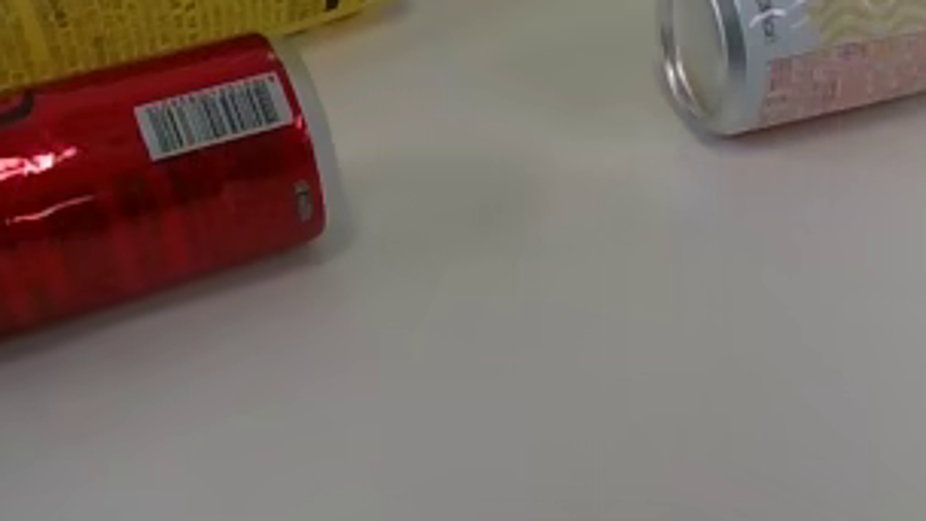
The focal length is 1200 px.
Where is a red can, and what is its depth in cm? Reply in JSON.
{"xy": [31, 208], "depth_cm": 24.9}
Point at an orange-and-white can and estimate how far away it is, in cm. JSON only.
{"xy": [732, 38], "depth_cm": 31.2}
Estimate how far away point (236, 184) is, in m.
0.268
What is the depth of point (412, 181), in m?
0.325
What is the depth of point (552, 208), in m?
0.316
